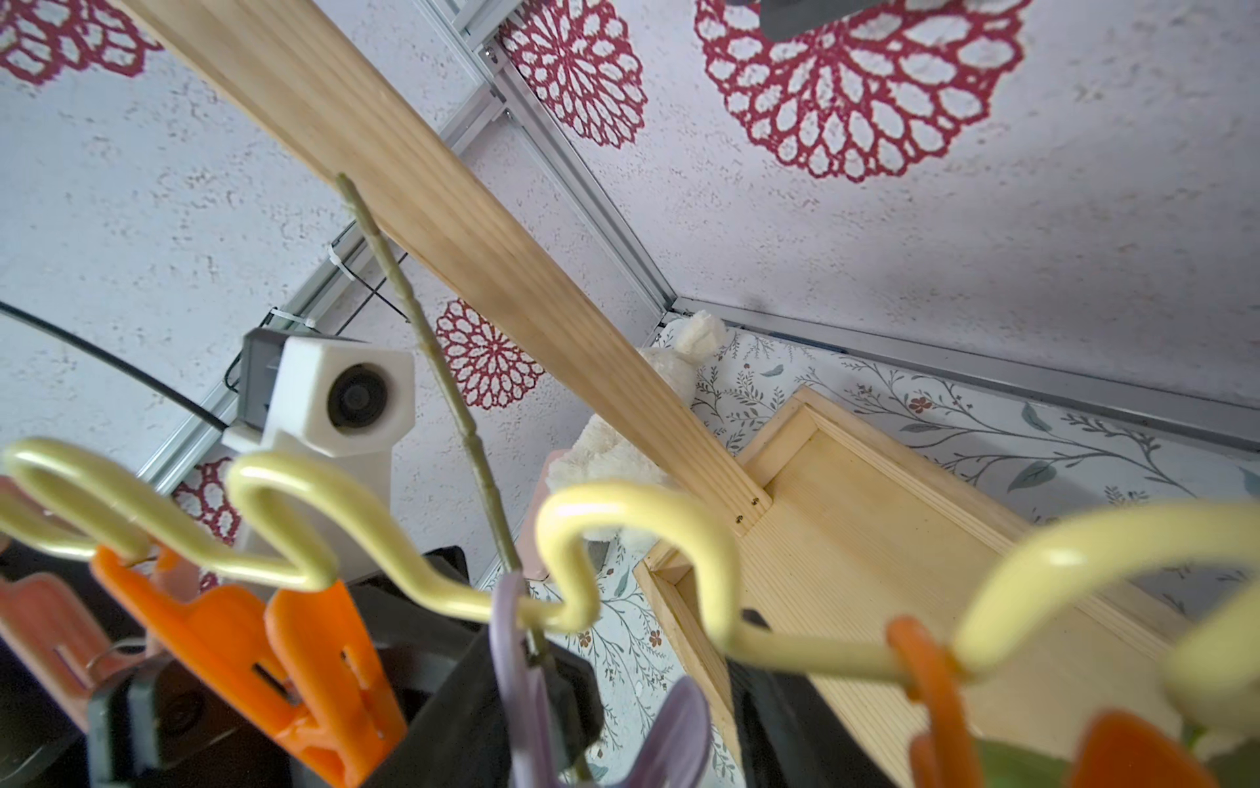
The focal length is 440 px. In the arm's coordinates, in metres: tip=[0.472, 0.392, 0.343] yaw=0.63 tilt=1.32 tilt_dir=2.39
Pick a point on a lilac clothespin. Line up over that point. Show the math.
Lilac clothespin: pixel (507, 634)
Going straight down, the gripper lands: below the image
Offset right in the image ≈ -0.010 m
Offset up in the image ≈ -0.004 m
Image right, in the arm's axes = (cos(yaw), sin(yaw)) = (cos(0.63), sin(0.63)) = (0.808, 0.589)
Image up, in the arm's axes = (-sin(yaw), cos(yaw)) = (-0.589, 0.808)
Move = offset right · image right + offset up · image up = -0.010 · (0.808, 0.589) + (-0.004) · (-0.589, 0.808) = (-0.006, -0.009) m
New position = tip + move = (0.472, 0.392) + (-0.006, -0.009) = (0.466, 0.383) m
Distance to move = √((-0.006)² + (-0.009)²) = 0.011 m
Lined up already (within 0.02 m)? 0.011 < 0.02, so yes
